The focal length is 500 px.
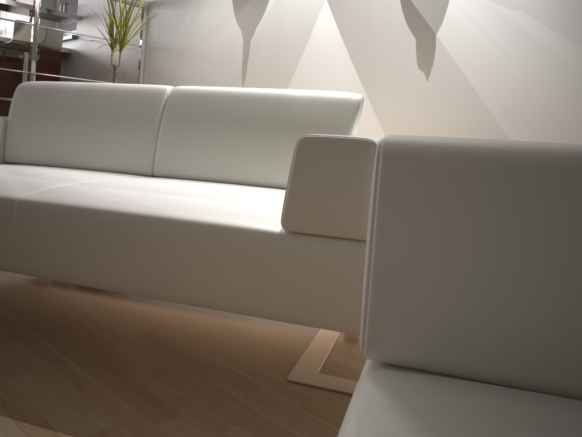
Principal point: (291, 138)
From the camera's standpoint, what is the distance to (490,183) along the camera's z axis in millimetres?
420

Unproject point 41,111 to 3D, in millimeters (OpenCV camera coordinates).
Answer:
(-1001, -110, 1994)

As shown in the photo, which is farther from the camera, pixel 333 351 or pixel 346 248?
pixel 333 351

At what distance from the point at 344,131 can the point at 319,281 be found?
717 millimetres

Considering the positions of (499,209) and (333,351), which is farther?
(333,351)

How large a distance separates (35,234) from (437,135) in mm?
1562

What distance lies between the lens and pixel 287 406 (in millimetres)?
1054

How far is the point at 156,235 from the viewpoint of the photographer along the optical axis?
1.11 m

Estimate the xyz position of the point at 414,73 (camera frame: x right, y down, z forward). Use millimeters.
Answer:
(545, -288, 2204)

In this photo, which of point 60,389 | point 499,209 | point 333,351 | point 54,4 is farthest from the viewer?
point 54,4

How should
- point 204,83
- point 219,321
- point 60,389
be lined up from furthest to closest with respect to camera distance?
point 204,83 > point 219,321 > point 60,389

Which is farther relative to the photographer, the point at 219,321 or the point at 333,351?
the point at 219,321

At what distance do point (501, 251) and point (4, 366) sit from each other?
1.20m

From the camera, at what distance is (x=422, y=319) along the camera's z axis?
42cm

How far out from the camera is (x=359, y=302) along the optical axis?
974 millimetres

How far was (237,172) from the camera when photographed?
170 cm

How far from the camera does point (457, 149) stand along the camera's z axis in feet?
1.44

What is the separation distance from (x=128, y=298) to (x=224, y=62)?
174 cm

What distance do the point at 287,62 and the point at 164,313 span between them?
1.56 metres

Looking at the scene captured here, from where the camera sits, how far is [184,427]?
96 cm

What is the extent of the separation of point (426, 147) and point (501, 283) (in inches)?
5.0

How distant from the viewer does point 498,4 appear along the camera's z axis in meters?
1.97

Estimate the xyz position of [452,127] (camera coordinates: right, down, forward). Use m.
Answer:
(0.67, -0.05, 2.07)
